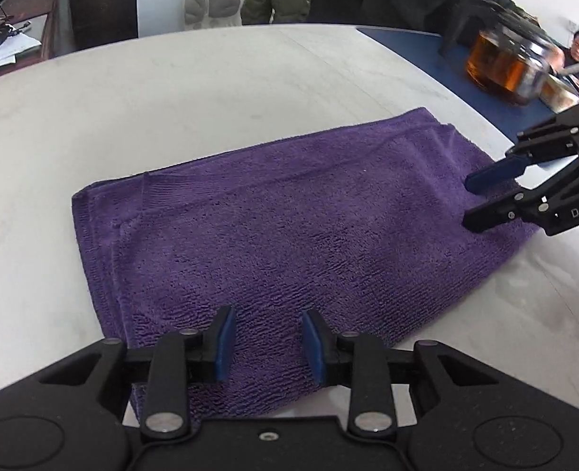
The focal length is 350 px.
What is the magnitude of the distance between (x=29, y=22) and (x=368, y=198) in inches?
29.40

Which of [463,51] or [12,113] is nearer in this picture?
[12,113]

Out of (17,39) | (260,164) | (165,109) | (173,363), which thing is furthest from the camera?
(17,39)

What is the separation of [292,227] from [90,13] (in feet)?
4.882

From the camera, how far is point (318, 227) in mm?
204

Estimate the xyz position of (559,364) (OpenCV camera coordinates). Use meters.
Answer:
(0.184, 0.086, 0.176)

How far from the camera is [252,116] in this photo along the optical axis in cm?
28.5

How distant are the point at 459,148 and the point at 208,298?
0.869ft

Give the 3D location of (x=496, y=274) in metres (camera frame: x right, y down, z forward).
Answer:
(0.143, 0.027, 0.214)

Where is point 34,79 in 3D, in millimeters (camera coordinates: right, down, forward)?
(-286, -179, 296)

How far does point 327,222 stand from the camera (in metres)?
0.208

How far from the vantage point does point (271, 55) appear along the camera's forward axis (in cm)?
37.6

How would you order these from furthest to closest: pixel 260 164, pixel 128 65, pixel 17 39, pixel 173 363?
pixel 17 39 → pixel 128 65 → pixel 260 164 → pixel 173 363

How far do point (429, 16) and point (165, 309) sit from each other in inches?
33.61

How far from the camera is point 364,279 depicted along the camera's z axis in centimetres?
18.7

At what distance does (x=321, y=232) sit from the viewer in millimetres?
203

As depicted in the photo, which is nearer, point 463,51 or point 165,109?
point 165,109

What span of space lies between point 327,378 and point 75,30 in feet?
5.229

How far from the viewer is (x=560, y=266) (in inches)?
9.25

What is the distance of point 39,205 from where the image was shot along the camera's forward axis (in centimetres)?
19.1

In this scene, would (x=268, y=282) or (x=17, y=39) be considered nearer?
(x=268, y=282)

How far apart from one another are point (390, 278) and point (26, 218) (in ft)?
0.750

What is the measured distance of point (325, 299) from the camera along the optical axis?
0.580 feet
